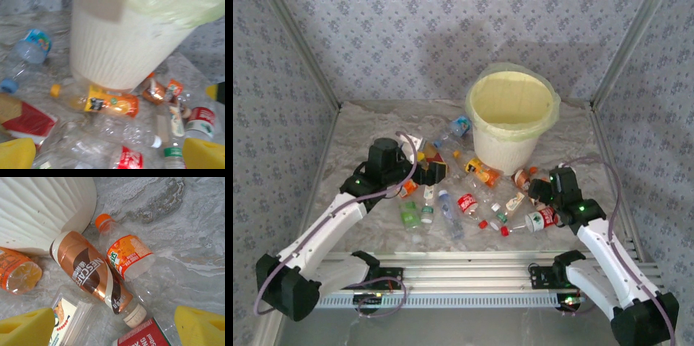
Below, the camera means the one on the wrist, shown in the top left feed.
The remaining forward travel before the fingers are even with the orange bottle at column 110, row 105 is 21.6 cm.
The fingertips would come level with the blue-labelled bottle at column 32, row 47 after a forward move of 29.1 cm.
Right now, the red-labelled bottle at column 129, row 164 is 20.3 cm from the gripper tips.
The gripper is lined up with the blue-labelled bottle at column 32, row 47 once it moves 18.0 cm to the left and 1.4 cm up.
